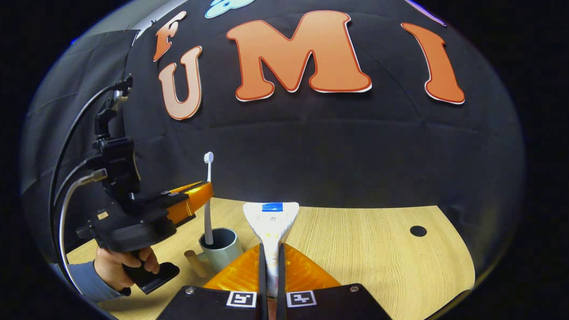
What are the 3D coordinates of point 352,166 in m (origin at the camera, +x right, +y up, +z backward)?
(0.184, -0.018, -0.438)

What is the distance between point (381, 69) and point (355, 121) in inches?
6.82

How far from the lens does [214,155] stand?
0.57 metres

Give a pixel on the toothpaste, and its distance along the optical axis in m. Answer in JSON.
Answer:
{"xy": [271, 223], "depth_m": 0.137}

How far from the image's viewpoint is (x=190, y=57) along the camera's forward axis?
0.45 metres

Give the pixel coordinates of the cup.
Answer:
[221,248]

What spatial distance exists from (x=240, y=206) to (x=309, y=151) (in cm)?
33.3

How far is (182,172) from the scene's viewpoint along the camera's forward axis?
2.226 feet

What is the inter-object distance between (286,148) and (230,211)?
1.025ft

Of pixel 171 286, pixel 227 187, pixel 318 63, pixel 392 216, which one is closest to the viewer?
pixel 171 286

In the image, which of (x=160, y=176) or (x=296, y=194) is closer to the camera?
(x=296, y=194)

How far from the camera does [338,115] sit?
0.40 m

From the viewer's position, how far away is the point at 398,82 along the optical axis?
0.30 metres

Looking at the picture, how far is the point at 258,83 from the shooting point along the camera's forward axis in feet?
1.37

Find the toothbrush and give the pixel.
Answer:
(207, 222)

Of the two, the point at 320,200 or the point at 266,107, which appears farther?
the point at 320,200

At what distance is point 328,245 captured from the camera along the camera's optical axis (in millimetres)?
342

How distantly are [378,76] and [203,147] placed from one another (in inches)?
23.93

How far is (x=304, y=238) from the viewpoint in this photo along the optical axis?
0.38 m

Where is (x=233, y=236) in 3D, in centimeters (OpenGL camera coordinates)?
(-9.9, -17.1, -29.7)
